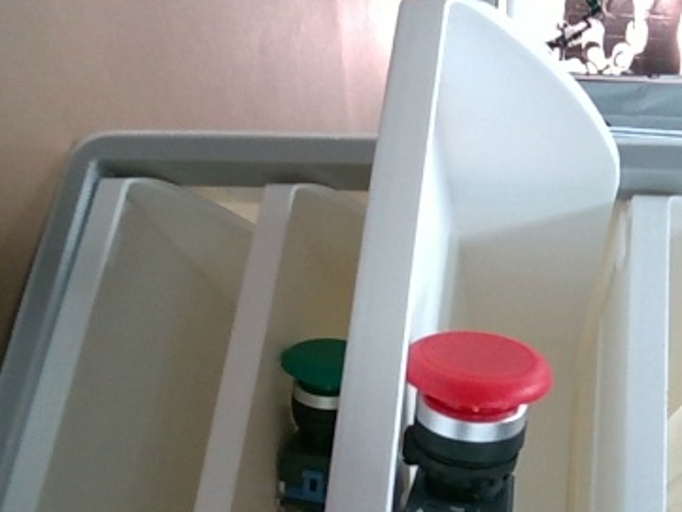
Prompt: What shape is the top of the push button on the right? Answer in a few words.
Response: Round, like a mushroom cap

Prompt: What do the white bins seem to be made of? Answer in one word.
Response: Plastic

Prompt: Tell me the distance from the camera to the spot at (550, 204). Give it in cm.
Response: 24.3 cm

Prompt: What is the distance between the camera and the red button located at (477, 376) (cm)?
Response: 16.5 cm

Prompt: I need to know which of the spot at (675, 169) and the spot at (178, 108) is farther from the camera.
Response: The spot at (178, 108)

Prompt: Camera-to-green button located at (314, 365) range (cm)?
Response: 28.3 cm

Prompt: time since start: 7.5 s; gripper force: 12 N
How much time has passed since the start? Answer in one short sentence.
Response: 7.5 seconds have passed since the start.

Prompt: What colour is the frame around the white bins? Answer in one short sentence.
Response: The frame is grey.

